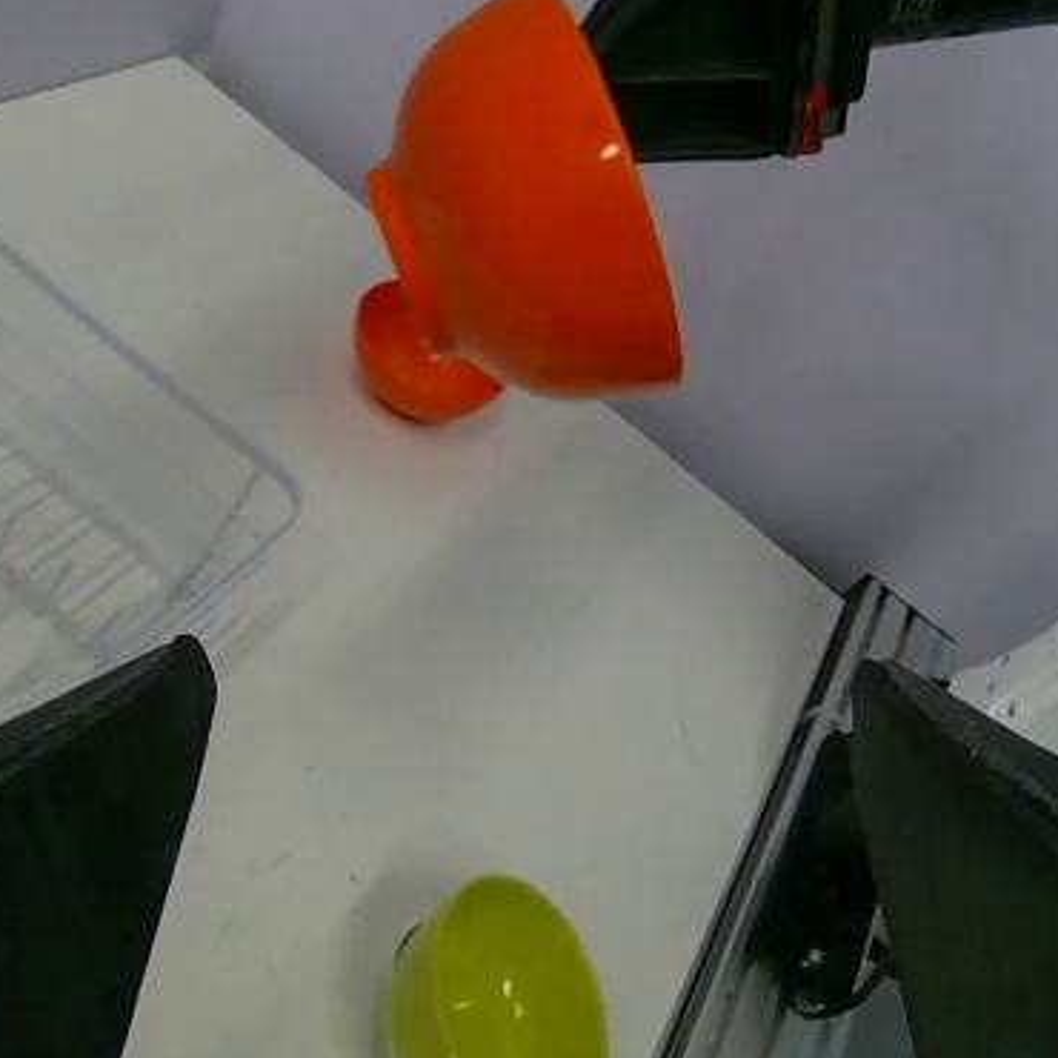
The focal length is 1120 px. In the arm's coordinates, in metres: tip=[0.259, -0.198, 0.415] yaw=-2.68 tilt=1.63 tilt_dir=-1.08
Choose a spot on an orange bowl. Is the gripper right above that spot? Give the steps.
Orange bowl: pixel (507, 195)
Spot straight below the gripper: below the image
Error right in the image ≈ -0.005 m
Error up in the image ≈ 0.141 m
Image right, in the arm's axes = (cos(yaw), sin(yaw)) = (cos(-2.68), sin(-2.68)) = (-0.895, -0.445)
Image up, in the arm's axes = (-sin(yaw), cos(yaw)) = (0.445, -0.895)
Move = error right * image right + error up * image up = -0.005 * (-0.895, -0.445) + 0.141 * (0.445, -0.895) = (0.067, -0.124) m
Target = tip + move = (0.259, -0.198) + (0.067, -0.124) = (0.326, -0.322) m
Length of the move = sqrt(0.067^2 + (-0.124)^2) = 0.141 m
Lined up (within 0.02 m)? 0.141 >= 0.02, so no
